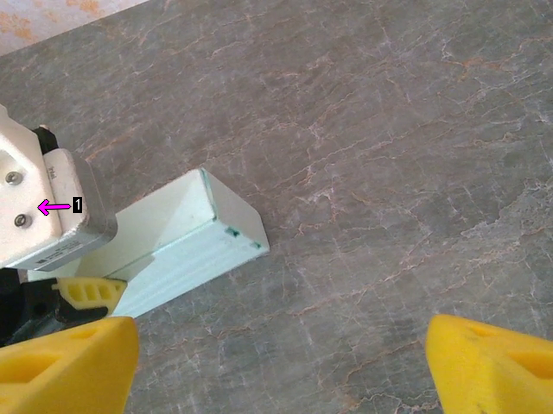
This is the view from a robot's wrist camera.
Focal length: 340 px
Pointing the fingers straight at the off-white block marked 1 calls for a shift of 3.8 in left and 0.5 in up.
